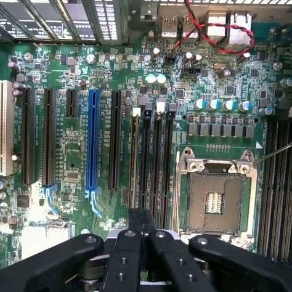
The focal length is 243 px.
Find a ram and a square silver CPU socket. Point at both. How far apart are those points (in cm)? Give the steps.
Ram: pixel (134, 163), depth ≈ 22.4 cm
Square silver CPU socket: pixel (219, 199), depth ≈ 22.5 cm
Gap across the image ≈ 8.6 cm
Depth gap = 22.5 - 22.4 = 0.1 cm
Total distance = sqrt(gap across the image^2 + depth gap^2) = sqrt(8.6^2 + 0.1^2) = 8.6 cm
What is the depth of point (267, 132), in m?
0.22
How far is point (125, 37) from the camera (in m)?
0.21
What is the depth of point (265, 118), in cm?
22.0
